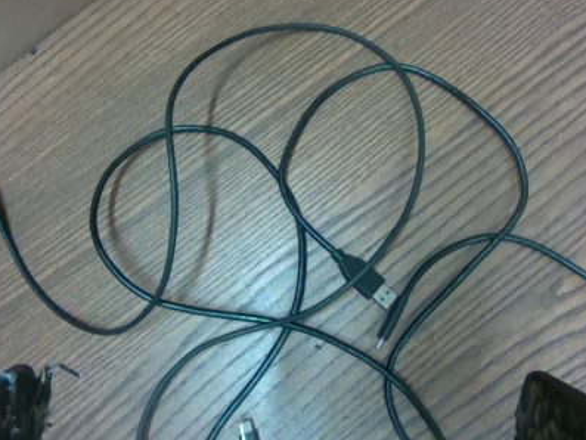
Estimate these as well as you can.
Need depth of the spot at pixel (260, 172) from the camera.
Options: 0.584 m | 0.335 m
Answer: 0.335 m
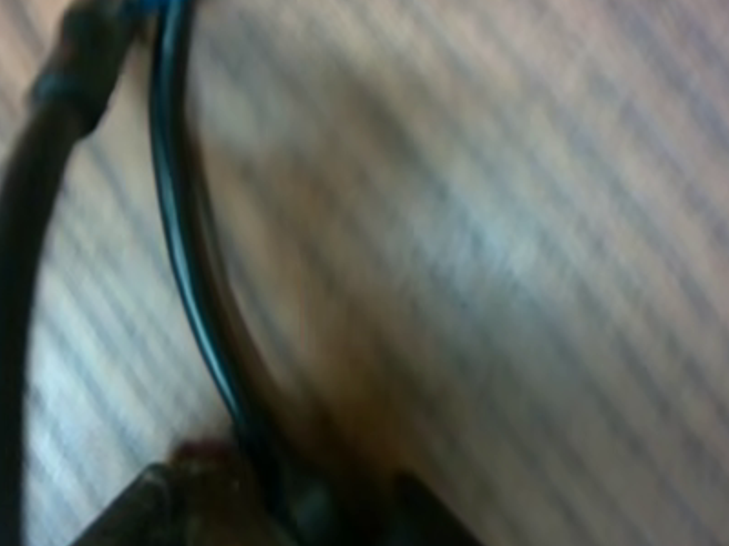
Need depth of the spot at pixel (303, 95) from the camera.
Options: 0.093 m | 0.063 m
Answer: 0.093 m
